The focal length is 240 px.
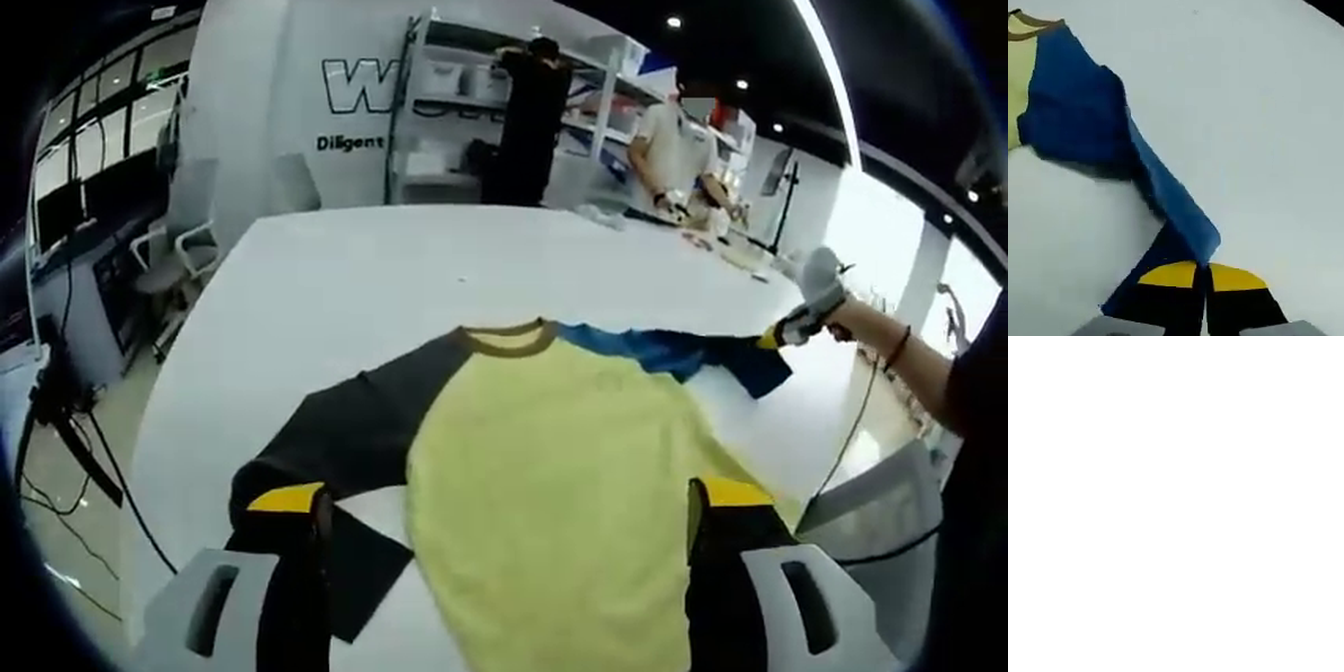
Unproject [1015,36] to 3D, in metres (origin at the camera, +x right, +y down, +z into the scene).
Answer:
(-0.238, -0.181, 0.246)

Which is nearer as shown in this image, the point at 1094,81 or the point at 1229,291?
the point at 1229,291

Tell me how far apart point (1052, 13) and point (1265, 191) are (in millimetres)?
409

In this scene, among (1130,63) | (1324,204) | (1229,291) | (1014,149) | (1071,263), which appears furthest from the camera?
(1130,63)

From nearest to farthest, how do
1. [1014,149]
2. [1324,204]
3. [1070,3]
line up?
1. [1014,149]
2. [1324,204]
3. [1070,3]

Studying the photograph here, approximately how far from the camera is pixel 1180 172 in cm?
21.1

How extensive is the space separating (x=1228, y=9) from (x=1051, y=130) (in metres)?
0.418

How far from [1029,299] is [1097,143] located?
0.143 m

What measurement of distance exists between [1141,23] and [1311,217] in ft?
1.146

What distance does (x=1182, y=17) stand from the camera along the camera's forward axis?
0.341 m

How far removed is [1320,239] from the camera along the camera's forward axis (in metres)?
0.207

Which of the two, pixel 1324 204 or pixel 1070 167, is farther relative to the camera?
pixel 1324 204

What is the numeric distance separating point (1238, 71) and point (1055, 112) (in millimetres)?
236

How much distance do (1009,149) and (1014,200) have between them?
0.049m

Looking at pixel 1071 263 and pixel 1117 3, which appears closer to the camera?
pixel 1071 263

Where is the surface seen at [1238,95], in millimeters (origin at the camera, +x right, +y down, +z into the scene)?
(76, -89, 274)

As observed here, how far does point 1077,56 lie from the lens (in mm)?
244

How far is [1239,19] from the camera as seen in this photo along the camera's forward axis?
0.387 m

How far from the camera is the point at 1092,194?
185 mm

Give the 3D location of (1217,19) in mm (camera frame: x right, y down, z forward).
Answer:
(69, -266, 363)

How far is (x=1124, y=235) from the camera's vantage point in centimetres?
17.6

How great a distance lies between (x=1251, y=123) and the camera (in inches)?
10.12

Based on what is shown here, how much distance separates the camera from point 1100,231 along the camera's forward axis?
0.173 metres
